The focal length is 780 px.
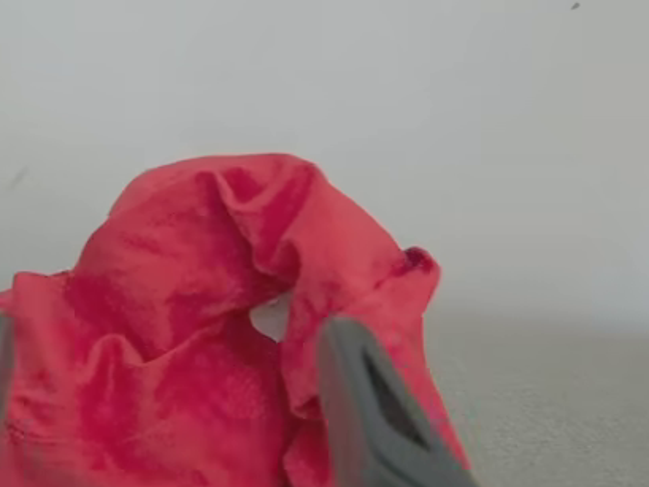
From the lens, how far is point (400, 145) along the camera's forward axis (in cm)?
59.4

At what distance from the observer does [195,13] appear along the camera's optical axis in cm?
47.9

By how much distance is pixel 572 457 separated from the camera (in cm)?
38.9

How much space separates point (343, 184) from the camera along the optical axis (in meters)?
0.590

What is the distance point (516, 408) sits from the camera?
1.374 ft

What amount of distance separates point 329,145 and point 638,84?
0.258 metres

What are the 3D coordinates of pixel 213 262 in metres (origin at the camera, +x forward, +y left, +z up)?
(0.238, 0.035, -0.005)

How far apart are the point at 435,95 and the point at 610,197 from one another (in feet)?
0.695

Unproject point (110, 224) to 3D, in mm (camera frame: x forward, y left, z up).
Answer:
(234, 66, 7)

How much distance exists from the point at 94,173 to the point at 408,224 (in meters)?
0.253

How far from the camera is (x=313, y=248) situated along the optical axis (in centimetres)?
22.3

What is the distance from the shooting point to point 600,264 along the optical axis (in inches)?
29.55

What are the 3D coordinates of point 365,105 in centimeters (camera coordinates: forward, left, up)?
(56.5, -2.6, 9.7)

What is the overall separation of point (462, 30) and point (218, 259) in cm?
38.2

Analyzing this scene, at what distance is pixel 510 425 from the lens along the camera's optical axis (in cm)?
40.2

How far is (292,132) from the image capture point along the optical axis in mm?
550
